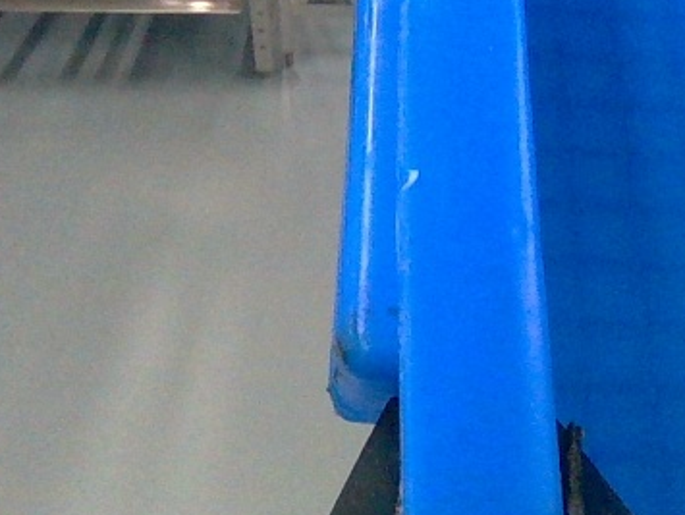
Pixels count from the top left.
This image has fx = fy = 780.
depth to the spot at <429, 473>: 0.07 meters
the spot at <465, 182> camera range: 0.09 meters
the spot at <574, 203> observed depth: 0.26 meters
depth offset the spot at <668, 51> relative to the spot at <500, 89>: 0.20 meters
